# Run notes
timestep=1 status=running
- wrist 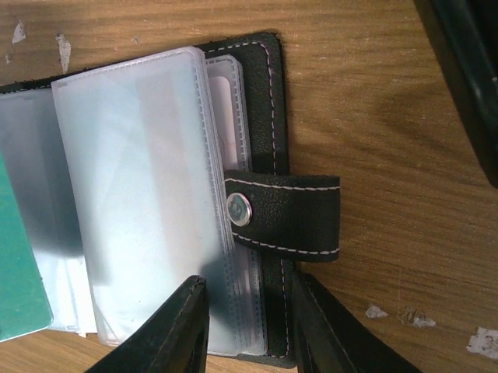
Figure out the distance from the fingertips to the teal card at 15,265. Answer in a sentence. Measured at the fingertips, my distance to the teal card at 15,265 is 76 mm.
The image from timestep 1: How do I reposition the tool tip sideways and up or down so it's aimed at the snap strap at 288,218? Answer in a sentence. To point right at the snap strap at 288,218, I need to shift 9 mm right and 30 mm up.
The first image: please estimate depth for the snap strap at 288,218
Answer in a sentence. Along the camera's viewing axis, the snap strap at 288,218 is 78 mm out.
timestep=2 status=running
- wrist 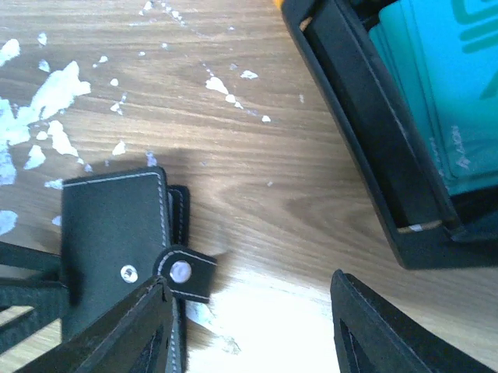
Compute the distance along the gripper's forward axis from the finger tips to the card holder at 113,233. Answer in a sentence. The along-axis distance from the fingertips to the card holder at 113,233 works out to 58 mm.
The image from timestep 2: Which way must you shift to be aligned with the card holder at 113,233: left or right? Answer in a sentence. To bring the tool in line with the card holder at 113,233, nudge it left.
